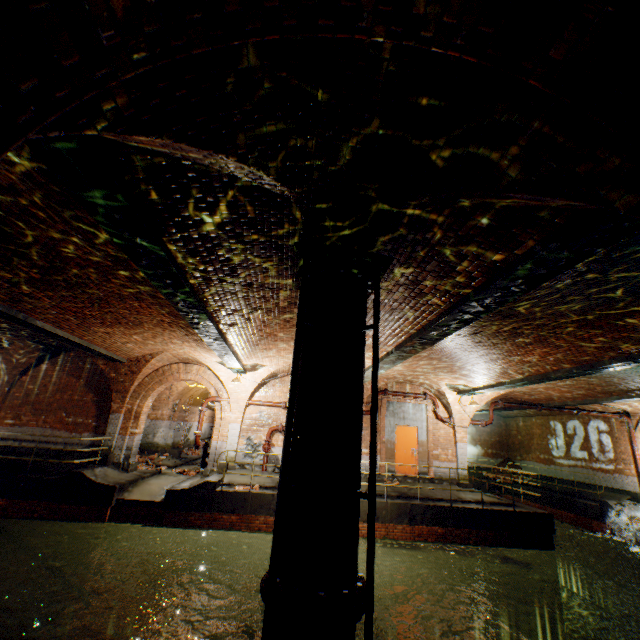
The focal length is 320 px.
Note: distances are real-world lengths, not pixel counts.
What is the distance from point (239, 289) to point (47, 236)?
301cm

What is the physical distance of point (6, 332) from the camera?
11.8 m

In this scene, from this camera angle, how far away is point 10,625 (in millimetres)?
9648

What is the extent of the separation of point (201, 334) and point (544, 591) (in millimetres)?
14857

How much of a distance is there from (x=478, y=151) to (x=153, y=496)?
45.1ft

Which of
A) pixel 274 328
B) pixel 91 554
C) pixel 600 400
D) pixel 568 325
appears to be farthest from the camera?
pixel 600 400

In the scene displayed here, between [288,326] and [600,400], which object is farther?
[600,400]

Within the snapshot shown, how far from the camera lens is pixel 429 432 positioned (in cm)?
1486

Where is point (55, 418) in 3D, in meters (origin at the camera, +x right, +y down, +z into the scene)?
(-11.18, 4.17, 13.53)

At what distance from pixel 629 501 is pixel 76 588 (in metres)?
23.0

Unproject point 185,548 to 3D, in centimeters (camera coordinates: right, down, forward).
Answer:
(-451, 766, 1073)

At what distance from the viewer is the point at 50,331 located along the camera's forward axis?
9125 mm

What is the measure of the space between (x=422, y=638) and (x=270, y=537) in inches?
240

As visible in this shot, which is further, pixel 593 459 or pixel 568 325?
pixel 593 459

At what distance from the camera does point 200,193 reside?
352 centimetres

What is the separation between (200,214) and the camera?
12.6 ft

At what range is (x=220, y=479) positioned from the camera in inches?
471

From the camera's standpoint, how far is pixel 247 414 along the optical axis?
14.4m

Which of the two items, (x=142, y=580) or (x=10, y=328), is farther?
(x=10, y=328)

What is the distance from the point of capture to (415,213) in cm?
376

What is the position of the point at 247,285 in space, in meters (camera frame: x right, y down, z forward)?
(-1.33, -0.63, 5.87)

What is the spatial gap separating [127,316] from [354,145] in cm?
821

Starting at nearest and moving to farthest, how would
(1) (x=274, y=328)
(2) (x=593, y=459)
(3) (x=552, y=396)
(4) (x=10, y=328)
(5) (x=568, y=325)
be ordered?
(5) (x=568, y=325)
(1) (x=274, y=328)
(4) (x=10, y=328)
(3) (x=552, y=396)
(2) (x=593, y=459)
